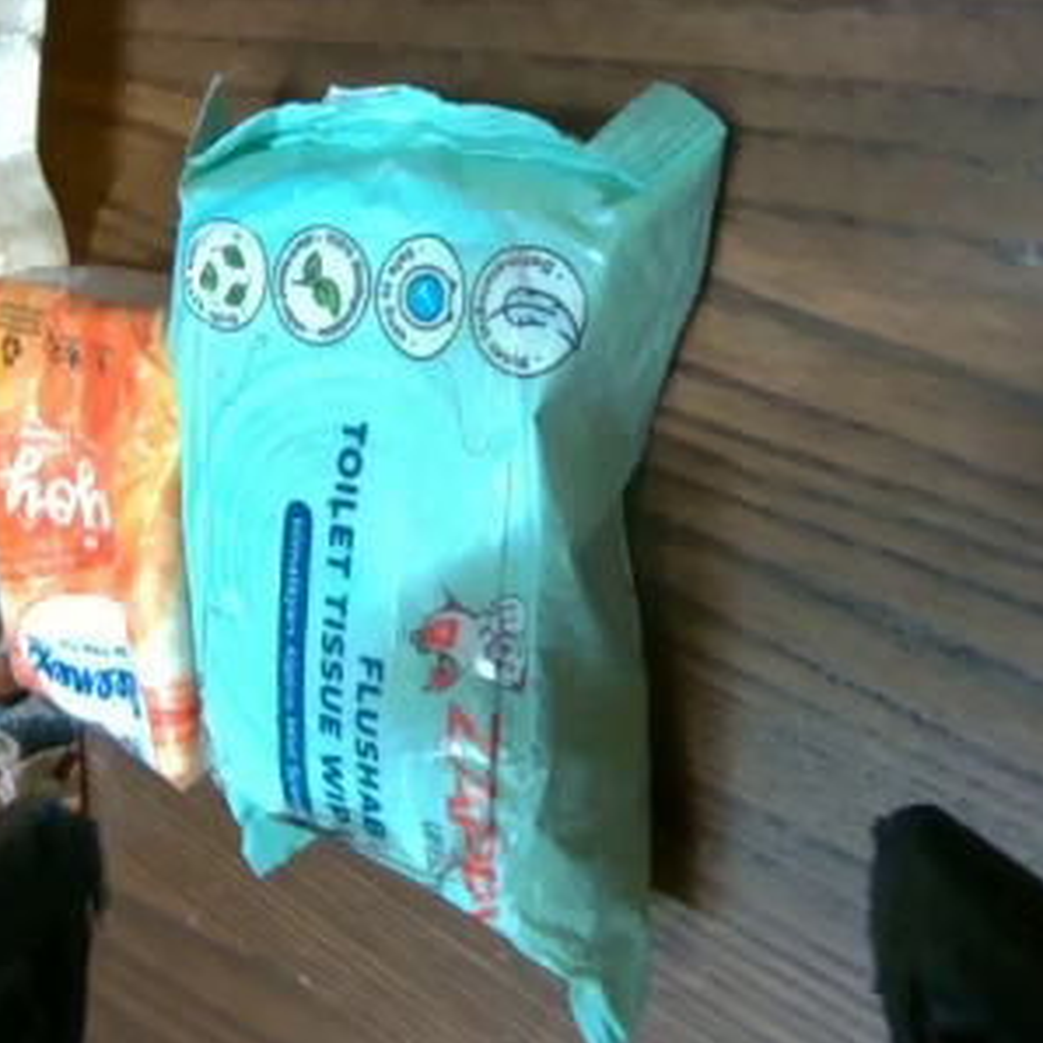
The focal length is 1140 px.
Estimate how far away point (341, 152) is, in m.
0.136
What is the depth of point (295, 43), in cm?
16.2
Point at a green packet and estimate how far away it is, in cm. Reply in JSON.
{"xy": [435, 257], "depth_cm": 12.8}
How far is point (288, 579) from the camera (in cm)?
14.4
